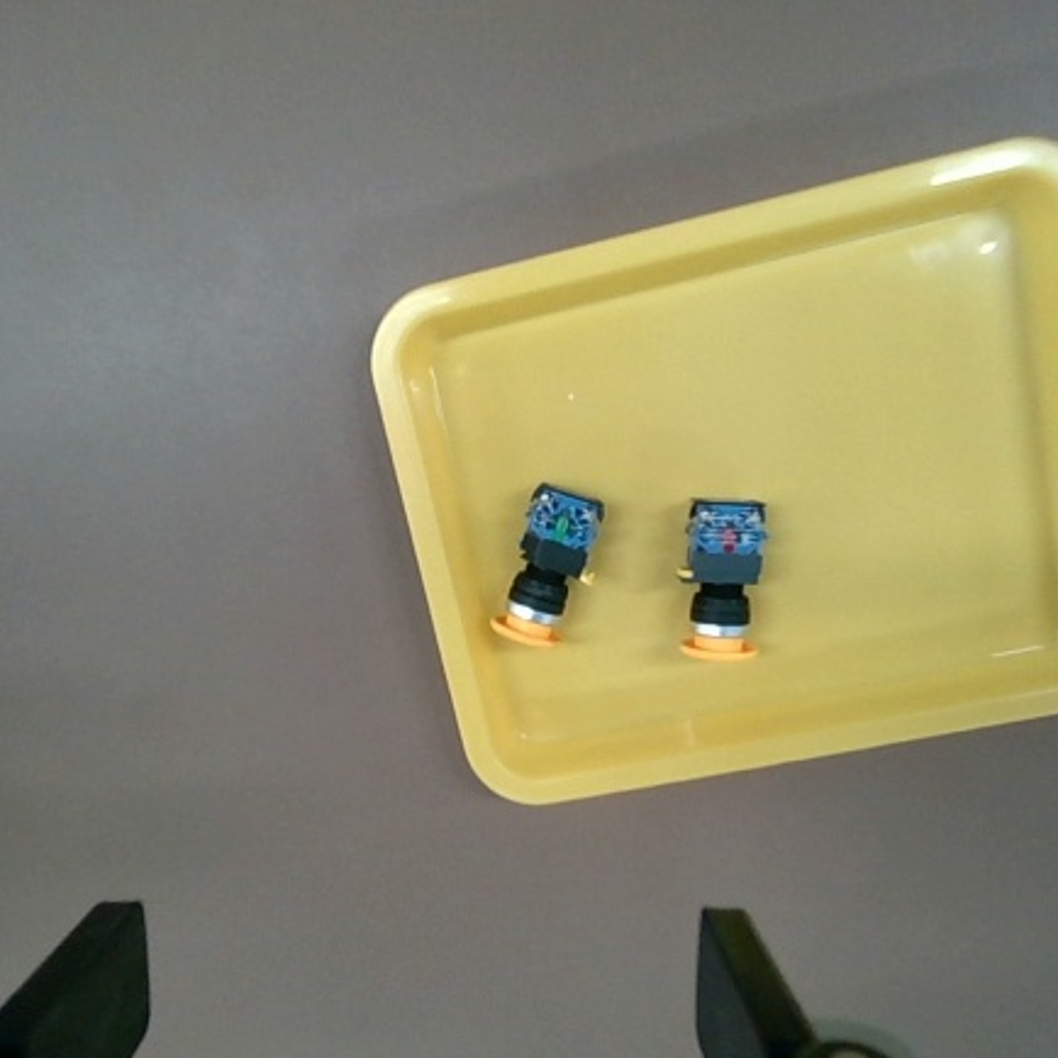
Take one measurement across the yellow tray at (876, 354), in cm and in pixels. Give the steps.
Physical size ~ 26.4 cm
Edges: (719, 214), (848, 749)
Size in pixels = sqrt((848 - 719)**2 + (749 - 214)**2) = 550 px
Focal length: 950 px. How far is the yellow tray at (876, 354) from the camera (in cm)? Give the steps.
Depth = focal length * physical size / size in pixels = 950 * 26.4 / 550 = 45.6 cm
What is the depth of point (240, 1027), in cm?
56.9
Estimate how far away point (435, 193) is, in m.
0.46
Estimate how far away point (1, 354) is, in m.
0.50
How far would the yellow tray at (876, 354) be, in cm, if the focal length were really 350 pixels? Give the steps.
Depth = focal length * physical size / size in pixels = 350 * 26.4 / 550 = 16.8 cm
